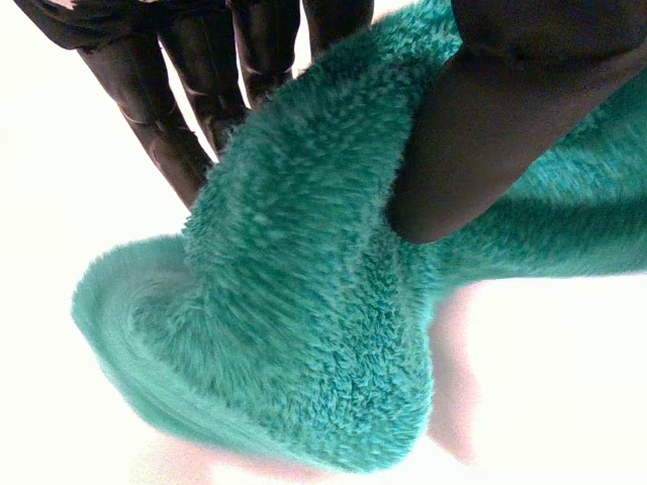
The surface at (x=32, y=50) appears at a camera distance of 466 millimeters.
